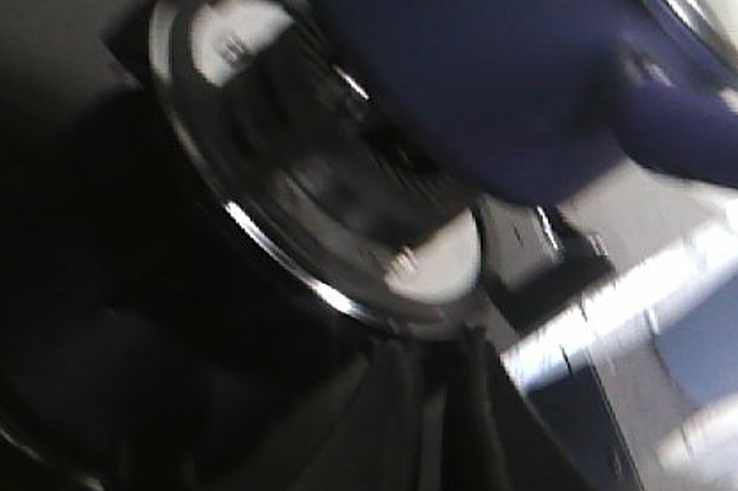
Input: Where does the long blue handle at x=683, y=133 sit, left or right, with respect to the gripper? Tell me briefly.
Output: Should be right.
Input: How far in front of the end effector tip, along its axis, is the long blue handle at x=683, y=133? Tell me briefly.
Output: About 4.1 in.
